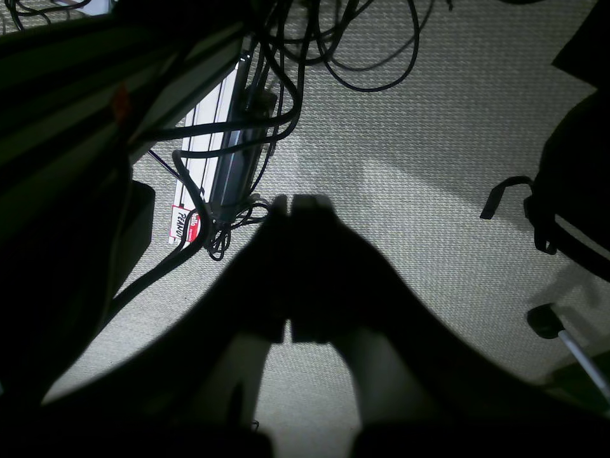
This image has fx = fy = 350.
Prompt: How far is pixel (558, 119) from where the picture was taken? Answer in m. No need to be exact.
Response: 0.58 m.

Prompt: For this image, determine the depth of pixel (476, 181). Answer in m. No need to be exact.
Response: 0.66 m.

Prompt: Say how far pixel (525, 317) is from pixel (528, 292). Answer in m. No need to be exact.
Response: 0.09 m.

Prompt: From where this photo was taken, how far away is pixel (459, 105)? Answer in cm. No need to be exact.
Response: 58 cm.

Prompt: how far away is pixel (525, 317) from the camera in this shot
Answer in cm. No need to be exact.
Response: 87 cm.

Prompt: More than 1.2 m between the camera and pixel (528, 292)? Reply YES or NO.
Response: NO.

